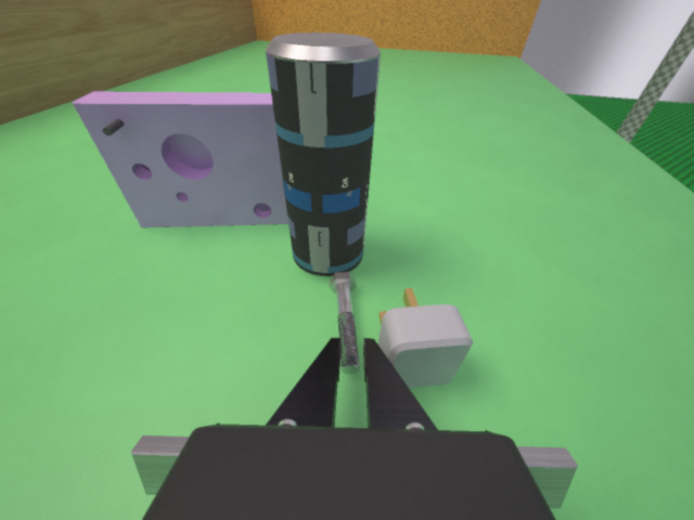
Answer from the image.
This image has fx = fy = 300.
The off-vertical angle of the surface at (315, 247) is 0°.
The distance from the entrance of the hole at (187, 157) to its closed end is 0.6 inches.
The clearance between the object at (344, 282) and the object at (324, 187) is 0.2 inches.
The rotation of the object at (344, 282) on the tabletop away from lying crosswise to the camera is 85°.
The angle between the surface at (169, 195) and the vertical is 0°.
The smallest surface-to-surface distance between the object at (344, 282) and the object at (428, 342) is 0.4 inches.
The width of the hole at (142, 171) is 0.5 inches.
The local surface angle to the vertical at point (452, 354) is 0°.
